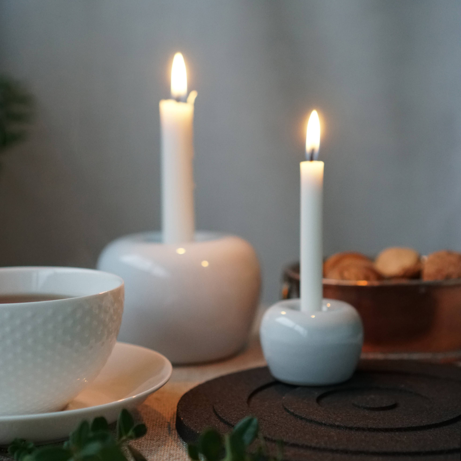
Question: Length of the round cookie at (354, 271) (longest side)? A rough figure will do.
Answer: About 4 cm.

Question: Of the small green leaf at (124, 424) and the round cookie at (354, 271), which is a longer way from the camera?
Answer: The farther one is the round cookie.

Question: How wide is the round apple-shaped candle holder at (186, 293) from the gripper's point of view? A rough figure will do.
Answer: Close to 12 cm.

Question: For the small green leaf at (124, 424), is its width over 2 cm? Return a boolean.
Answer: False

